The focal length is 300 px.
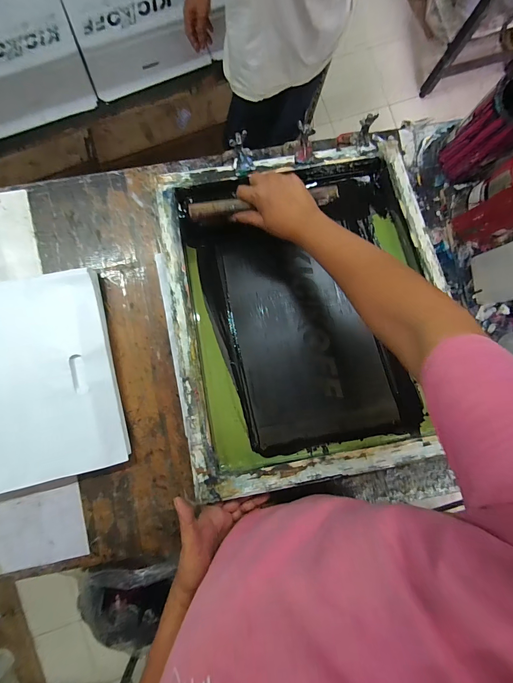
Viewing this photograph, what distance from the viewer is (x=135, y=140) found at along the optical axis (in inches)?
59.46

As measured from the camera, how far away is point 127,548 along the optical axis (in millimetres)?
582

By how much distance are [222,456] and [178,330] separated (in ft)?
0.703

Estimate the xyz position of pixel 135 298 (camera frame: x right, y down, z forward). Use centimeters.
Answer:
(-23.9, -8.6, 59.6)

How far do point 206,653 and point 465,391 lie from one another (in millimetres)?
299

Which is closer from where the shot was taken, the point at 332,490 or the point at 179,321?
the point at 179,321

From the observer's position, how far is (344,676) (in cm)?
18.9

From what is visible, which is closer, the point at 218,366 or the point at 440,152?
the point at 218,366

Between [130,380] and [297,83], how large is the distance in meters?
0.775

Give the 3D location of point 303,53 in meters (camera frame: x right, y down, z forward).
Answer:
(0.102, -0.627, 0.654)

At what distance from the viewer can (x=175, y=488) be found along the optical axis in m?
0.580

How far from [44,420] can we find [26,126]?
3.222 ft

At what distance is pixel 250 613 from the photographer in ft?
0.865

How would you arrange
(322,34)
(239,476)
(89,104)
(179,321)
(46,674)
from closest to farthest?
(239,476) < (179,321) < (322,34) < (89,104) < (46,674)

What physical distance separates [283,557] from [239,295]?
1.270ft

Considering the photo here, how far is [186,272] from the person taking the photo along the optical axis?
1.734ft

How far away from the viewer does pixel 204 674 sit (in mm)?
229

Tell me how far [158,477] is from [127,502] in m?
0.072

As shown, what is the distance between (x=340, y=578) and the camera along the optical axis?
0.252 metres

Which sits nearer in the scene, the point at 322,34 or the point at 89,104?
the point at 322,34

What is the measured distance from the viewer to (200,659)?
0.791 ft

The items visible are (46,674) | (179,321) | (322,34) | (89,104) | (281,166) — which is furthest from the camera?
(46,674)

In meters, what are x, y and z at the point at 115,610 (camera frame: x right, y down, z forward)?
(-0.556, 1.061, 1.188)
